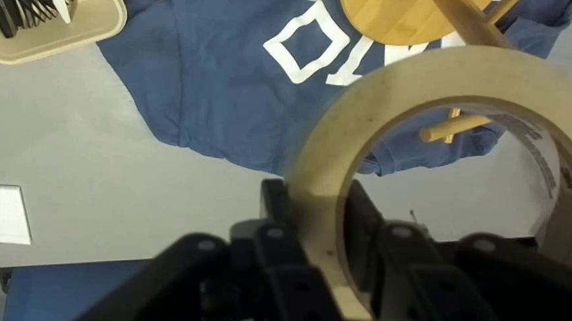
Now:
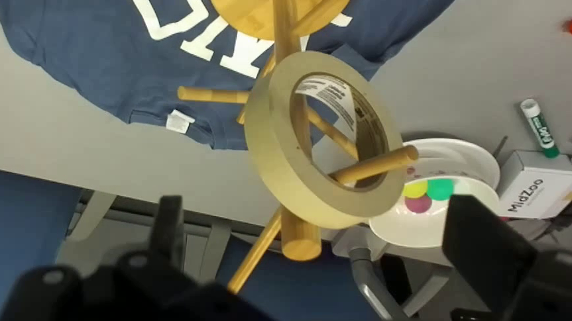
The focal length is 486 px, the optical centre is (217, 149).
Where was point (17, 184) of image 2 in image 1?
hidden
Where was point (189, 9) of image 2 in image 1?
[329, 41]
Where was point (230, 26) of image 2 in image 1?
[377, 43]
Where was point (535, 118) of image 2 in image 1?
out of view
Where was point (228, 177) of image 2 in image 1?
[400, 200]
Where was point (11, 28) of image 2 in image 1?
[154, 120]
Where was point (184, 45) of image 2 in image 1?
[329, 79]
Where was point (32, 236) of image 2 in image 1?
hidden
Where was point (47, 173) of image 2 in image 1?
hidden
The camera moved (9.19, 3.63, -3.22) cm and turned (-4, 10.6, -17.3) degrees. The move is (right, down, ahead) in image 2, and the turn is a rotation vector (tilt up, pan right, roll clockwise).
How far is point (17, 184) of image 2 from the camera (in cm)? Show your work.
Same point in image 1: hidden, so can't triangulate
Estimated depth ≈ 108.5 cm
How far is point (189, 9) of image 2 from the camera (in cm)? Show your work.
Same point in image 1: (329, 41)
Lens distortion: small
Without the rotation = (329, 41) rotated by (4, -10.6, 17.3) degrees = (271, 34)
Shift in x = 271 - 189 = 82 px
Pixels from centre = 271 - 217 = 54 px
Depth = (focal length × move right - pixels from centre × move ahead) / shift = (486 × 9.19 - 54 × (-3.22)) / 82 = (4466.34 - (-173.88)) / 82 = 4640.22 / 82 = 56.6 cm
